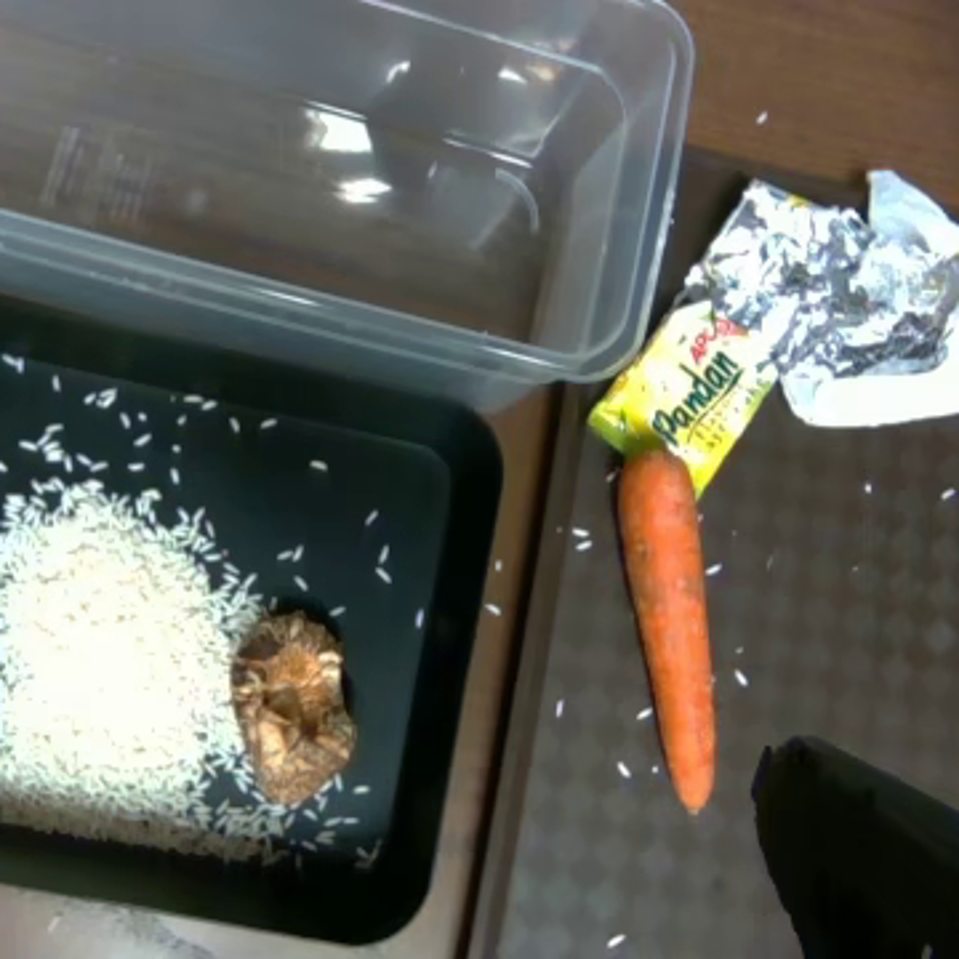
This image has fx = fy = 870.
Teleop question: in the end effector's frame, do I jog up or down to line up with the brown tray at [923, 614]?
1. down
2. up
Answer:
1. down
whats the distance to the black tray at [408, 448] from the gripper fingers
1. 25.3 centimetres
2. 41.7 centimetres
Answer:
1. 25.3 centimetres
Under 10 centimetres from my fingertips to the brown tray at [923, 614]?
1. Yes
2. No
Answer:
2. No
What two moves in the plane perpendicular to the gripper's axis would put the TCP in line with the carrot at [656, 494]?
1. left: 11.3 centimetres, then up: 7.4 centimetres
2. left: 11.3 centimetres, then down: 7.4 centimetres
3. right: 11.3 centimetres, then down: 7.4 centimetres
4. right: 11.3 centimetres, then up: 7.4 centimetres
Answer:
3. right: 11.3 centimetres, then down: 7.4 centimetres
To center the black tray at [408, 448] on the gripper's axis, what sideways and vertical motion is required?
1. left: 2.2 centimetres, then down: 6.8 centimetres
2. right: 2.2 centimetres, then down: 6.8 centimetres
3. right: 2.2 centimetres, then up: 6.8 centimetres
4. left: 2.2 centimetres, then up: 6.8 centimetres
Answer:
2. right: 2.2 centimetres, then down: 6.8 centimetres
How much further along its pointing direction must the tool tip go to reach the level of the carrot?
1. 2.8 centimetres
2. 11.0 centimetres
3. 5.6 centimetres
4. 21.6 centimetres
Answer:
4. 21.6 centimetres
